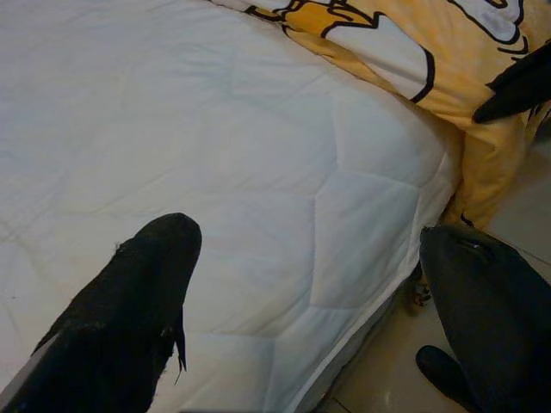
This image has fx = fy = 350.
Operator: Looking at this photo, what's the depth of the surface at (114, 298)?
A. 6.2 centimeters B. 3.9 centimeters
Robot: A
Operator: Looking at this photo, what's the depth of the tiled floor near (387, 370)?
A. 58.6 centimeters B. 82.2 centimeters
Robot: B
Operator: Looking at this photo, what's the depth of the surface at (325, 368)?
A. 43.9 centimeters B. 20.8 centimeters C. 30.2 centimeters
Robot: C
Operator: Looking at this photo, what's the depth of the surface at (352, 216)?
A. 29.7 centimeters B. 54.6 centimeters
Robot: A
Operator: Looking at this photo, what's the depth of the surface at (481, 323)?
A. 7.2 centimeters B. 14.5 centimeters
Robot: A
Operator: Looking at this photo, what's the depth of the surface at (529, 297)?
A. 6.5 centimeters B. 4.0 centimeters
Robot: A
